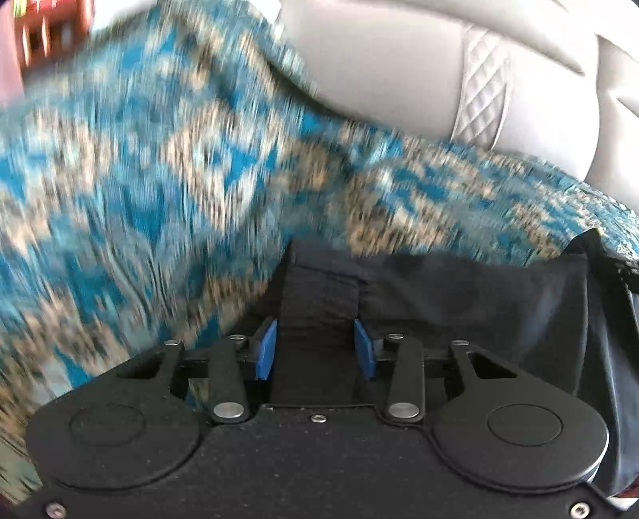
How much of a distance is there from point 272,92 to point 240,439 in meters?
0.411

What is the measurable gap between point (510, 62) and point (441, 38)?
5.22 inches

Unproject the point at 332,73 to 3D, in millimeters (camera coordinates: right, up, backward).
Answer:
(23, 284, -415)

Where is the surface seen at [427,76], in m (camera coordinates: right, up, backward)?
(0.174, 0.276, -0.390)

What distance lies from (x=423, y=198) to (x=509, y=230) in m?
0.108

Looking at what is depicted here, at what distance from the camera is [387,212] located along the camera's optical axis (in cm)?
26.3

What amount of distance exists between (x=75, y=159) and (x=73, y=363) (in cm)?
12.8

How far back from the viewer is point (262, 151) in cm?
31.6

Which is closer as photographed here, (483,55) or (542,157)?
(483,55)

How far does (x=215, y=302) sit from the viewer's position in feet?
0.700

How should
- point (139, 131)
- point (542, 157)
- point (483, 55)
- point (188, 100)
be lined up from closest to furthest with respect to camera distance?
point (139, 131) → point (188, 100) → point (483, 55) → point (542, 157)

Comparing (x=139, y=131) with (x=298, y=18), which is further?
(x=298, y=18)

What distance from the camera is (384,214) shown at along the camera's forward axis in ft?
0.867

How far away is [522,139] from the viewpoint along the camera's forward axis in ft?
1.349

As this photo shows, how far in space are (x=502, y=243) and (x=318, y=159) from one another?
23.7cm

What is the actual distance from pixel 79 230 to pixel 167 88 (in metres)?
0.176

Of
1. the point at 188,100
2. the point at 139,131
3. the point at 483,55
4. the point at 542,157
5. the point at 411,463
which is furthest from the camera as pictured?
the point at 542,157

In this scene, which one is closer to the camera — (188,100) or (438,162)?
(188,100)

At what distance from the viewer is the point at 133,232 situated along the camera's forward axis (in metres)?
0.161

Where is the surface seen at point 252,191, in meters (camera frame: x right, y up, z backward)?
(-0.064, 0.059, -0.286)

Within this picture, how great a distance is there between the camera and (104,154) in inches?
6.21

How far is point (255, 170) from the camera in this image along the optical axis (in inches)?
11.49

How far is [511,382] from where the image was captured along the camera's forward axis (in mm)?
61
